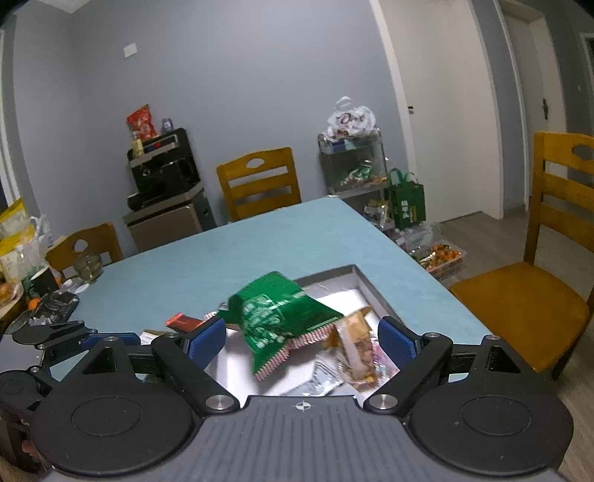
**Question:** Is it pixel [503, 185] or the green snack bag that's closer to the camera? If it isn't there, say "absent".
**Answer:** the green snack bag

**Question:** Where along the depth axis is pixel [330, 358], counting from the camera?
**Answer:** about 0.24 meters

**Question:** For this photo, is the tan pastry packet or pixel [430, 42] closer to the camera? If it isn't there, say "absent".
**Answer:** the tan pastry packet

